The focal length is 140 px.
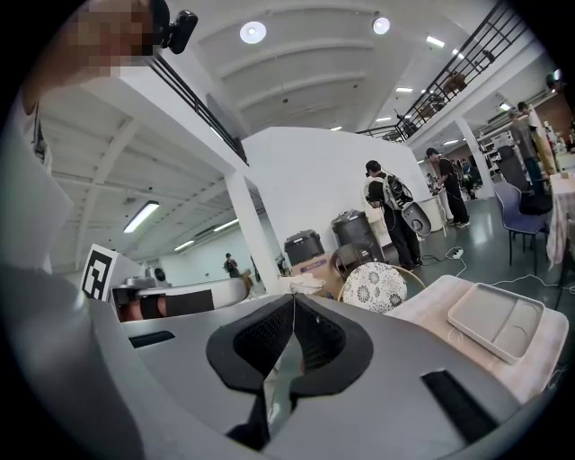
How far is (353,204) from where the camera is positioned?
2.61 metres

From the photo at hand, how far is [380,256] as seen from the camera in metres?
1.88

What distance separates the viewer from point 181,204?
2445mm

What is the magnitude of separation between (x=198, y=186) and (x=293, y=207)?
6.201ft

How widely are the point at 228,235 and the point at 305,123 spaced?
6.20 meters

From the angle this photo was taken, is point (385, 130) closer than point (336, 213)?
No

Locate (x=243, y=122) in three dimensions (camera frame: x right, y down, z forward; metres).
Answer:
(-1.640, -3.626, 3.803)

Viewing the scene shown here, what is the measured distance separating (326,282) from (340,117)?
783.7 cm

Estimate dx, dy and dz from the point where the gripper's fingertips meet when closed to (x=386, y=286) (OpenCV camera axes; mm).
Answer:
(594, 301, 587)

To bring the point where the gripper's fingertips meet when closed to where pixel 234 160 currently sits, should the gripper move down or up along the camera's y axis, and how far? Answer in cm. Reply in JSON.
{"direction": "up", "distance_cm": 114.8}

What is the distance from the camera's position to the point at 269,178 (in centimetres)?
274.7

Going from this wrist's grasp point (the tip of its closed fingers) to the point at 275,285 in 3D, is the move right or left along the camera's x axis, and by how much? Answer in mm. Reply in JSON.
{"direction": "left", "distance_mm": 212}

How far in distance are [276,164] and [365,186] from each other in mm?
1896

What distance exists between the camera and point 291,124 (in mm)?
5304

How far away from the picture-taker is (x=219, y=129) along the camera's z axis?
86.47 inches

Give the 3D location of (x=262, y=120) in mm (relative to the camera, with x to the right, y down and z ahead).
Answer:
(-1127, -4311, 4529)

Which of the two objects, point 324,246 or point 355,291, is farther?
point 324,246

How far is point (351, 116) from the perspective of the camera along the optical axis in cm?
563.2

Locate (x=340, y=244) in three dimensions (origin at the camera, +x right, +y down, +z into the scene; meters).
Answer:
(0.786, 0.262, 2.092)

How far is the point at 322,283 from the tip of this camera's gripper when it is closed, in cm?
140.7

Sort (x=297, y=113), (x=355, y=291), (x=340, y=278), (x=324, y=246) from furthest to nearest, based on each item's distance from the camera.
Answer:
(x=297, y=113)
(x=324, y=246)
(x=340, y=278)
(x=355, y=291)

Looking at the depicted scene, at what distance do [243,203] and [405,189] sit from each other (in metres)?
2.17

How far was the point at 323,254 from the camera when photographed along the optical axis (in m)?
1.78

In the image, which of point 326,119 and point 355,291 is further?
point 326,119

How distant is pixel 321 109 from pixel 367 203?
5.38 m

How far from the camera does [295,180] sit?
2689 mm

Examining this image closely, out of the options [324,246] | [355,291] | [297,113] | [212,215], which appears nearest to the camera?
[355,291]
